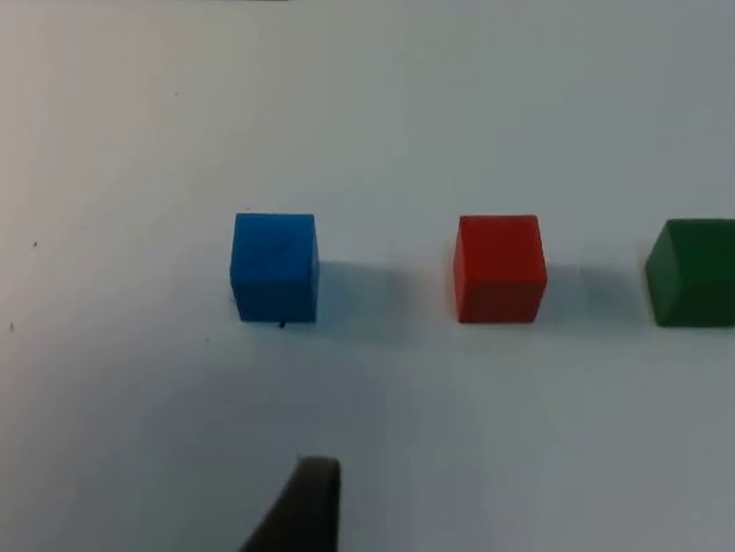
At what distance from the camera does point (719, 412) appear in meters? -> 0.486
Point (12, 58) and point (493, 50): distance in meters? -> 0.388
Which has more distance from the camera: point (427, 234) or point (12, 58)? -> point (12, 58)
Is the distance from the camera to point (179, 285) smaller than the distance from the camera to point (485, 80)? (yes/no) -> Yes
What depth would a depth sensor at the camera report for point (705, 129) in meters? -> 0.612
